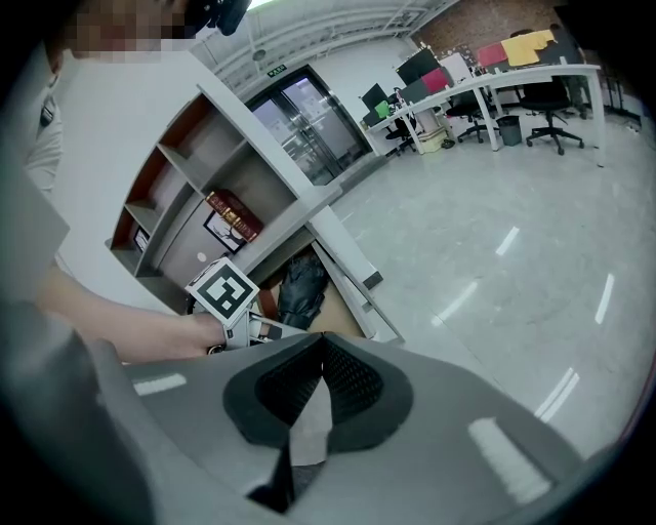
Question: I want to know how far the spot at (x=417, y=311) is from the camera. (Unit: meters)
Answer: The range from the camera to the spot at (x=417, y=311) is 0.696m.

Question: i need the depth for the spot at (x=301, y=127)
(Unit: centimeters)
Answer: Looking through the camera, the spot at (x=301, y=127) is about 257.3cm away.

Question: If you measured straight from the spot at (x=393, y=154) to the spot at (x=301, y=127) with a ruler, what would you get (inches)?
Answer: The direct distance between the spot at (x=393, y=154) and the spot at (x=301, y=127) works out to 79.8in.

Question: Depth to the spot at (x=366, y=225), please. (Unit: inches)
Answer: In this image, the depth of the spot at (x=366, y=225) is roughly 63.3in.

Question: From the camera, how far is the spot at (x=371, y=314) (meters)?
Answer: Along the camera's viewing axis, the spot at (x=371, y=314) is 0.877m out.

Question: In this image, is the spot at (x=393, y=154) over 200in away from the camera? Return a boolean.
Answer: False

